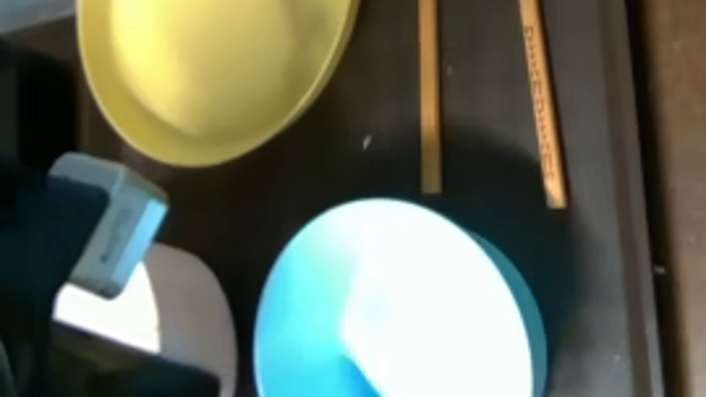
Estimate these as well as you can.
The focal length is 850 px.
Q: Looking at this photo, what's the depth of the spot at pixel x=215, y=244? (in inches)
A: ~17 inches.
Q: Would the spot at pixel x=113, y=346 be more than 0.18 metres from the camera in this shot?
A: Yes.
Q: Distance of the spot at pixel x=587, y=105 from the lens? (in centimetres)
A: ~32 centimetres.
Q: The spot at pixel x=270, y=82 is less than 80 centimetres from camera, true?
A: Yes.
